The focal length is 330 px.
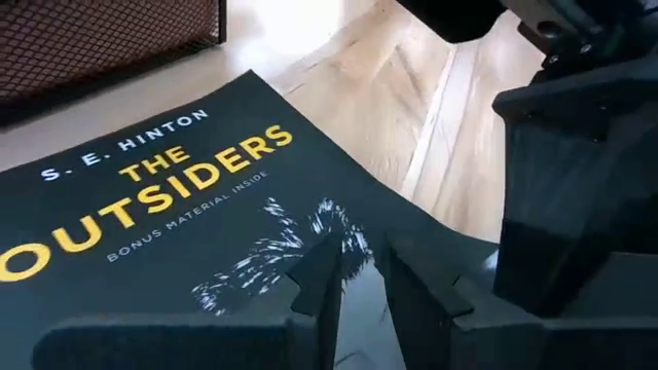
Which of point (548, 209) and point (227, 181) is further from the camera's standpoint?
point (227, 181)

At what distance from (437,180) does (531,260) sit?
90 millimetres

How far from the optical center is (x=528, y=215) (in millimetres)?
104

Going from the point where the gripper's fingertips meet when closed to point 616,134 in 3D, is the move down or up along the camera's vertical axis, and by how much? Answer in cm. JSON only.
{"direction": "up", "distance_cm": 3.3}

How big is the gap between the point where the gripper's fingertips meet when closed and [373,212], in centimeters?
5.0

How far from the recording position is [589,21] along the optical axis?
0.298ft

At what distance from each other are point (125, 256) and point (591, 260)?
150 millimetres

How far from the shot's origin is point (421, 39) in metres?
0.323

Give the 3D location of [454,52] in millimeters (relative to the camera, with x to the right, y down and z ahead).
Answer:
(118, -130, 318)

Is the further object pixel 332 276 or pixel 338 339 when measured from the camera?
pixel 338 339

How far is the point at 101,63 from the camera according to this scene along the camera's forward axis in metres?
0.177

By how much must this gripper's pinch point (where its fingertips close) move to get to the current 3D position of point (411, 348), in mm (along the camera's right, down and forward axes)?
(8, 18, -34)

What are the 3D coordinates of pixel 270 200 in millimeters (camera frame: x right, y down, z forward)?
(-28, 6, 153)

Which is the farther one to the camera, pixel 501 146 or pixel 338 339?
pixel 501 146

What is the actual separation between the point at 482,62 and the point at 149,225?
0.314m

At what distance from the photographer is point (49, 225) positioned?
0.121 meters

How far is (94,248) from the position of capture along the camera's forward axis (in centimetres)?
11.9

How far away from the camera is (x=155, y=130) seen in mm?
168

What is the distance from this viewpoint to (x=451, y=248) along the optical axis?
6.02 inches

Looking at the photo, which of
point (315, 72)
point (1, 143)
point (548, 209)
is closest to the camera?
point (548, 209)

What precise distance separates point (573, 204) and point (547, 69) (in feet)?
0.140

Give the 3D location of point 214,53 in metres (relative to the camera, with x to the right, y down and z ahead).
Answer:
(-0.082, -0.094, 0.232)

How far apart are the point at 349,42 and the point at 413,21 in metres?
0.112

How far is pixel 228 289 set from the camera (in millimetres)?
121

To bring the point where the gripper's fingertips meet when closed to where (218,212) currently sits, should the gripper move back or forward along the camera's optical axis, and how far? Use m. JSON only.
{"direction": "forward", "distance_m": 0.032}

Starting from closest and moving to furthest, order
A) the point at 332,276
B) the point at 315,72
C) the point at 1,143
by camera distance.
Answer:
the point at 332,276, the point at 1,143, the point at 315,72

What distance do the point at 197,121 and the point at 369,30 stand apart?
0.674ft
